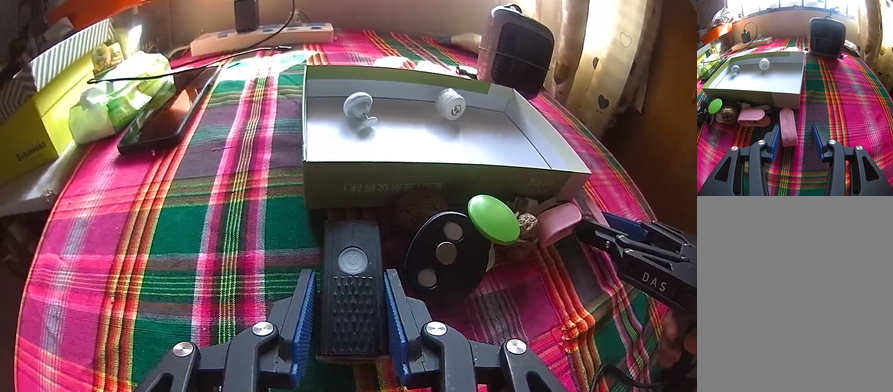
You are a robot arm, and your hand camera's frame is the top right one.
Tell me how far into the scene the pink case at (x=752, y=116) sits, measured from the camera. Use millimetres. The camera is 111 millimetres from the pink case at (x=752, y=116).
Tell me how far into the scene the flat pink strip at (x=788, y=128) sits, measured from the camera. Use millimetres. The camera is 105 millimetres from the flat pink strip at (x=788, y=128).
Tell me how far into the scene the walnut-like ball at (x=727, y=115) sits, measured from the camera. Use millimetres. The camera is 113 millimetres from the walnut-like ball at (x=727, y=115).
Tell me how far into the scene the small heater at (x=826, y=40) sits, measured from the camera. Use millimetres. The camera is 218 millimetres from the small heater at (x=826, y=40).
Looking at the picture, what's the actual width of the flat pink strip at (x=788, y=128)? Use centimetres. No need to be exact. Probably around 2 centimetres.
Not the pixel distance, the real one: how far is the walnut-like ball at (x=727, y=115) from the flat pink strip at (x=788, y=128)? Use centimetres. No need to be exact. Roughly 10 centimetres.
